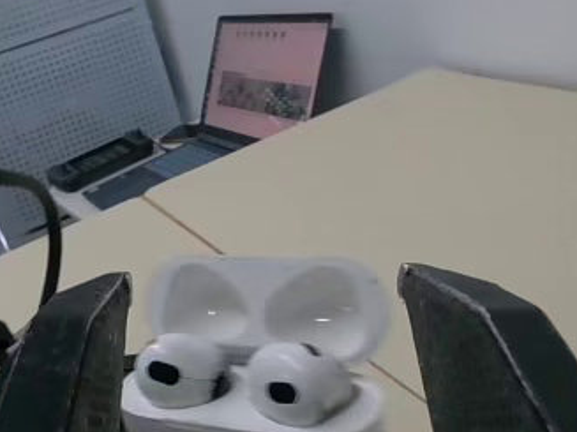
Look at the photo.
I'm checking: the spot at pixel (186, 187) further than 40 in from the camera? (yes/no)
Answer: no
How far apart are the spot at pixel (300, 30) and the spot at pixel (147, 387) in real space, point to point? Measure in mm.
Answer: Approximately 941 mm.
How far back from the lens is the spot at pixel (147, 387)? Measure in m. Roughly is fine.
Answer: Around 0.15 m.
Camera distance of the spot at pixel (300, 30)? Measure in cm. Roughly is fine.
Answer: Maybe 103 cm.
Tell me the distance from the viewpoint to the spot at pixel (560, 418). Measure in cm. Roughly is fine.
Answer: Close to 7 cm.
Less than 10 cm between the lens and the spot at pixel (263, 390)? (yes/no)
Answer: no
